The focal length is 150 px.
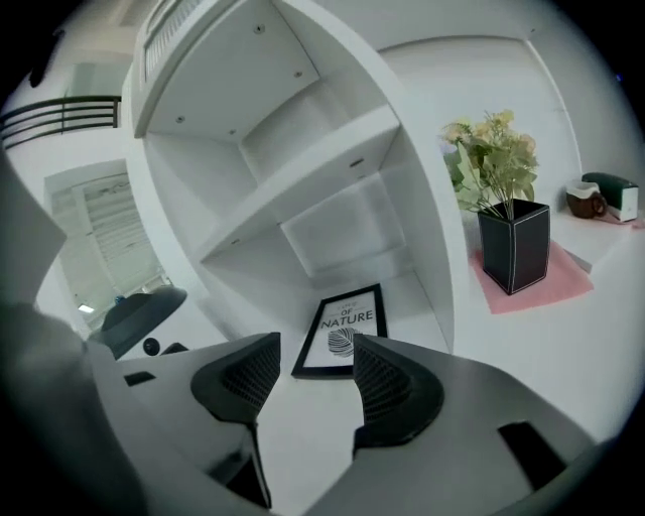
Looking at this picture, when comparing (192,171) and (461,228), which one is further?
(192,171)

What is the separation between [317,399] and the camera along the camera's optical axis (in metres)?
0.175

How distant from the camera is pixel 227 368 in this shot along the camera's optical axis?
0.154 ft

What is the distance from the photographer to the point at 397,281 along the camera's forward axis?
12.63 inches

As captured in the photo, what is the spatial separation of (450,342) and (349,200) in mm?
309

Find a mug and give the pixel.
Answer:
[585, 199]

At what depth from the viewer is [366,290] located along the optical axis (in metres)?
0.339

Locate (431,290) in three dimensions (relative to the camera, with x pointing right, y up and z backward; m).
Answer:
(0.158, -0.047, -0.188)

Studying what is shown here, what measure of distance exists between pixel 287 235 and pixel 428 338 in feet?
1.180

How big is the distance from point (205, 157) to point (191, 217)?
14.1 centimetres

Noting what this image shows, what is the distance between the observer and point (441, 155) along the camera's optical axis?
0.070m

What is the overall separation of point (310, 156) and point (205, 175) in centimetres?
24.6

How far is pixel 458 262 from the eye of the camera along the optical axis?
9.3 cm

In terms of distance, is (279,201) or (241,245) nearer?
(279,201)

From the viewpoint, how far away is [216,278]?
0.631 feet

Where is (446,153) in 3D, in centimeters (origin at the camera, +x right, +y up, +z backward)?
(20.5, 17.1, -17.7)

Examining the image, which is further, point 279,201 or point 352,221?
point 352,221

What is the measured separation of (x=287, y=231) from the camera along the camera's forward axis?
38.0 cm
